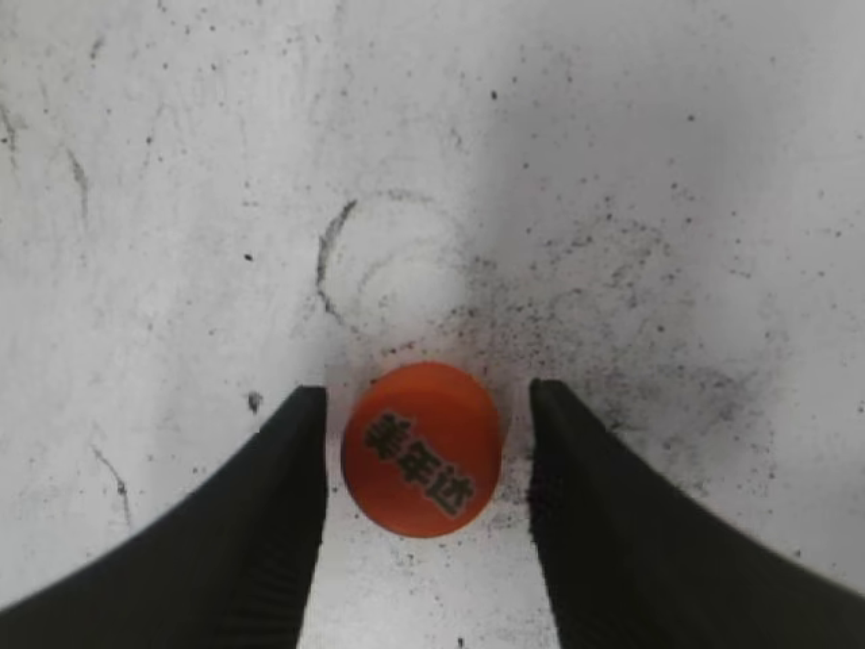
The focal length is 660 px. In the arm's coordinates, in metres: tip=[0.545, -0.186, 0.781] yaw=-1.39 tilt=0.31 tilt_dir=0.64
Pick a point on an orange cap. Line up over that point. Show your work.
Orange cap: at (421, 450)
Where the gripper would land: (429, 438)
Offset right in the image ~ -0.001 m
Offset up in the image ~ 0.000 m
Image right, in the arm's axes = (cos(yaw), sin(yaw)) = (cos(-1.39), sin(-1.39)) = (0.180, -0.984)
Image up, in the arm's axes = (-sin(yaw), cos(yaw)) = (0.984, 0.180)
Move = offset right * image right + offset up * image up = -0.001 * (0.180, -0.984) + 0.000 * (0.984, 0.180) = (0.000, 0.001) m
New position = tip + move = (0.545, -0.186) + (0.000, 0.001) = (0.545, -0.185) m
Distance to move = sqrt(0.000**2 + 0.001**2) = 0.001 m
Lined up before moving (within 0.02 m)? 0.001 < 0.02, so yes
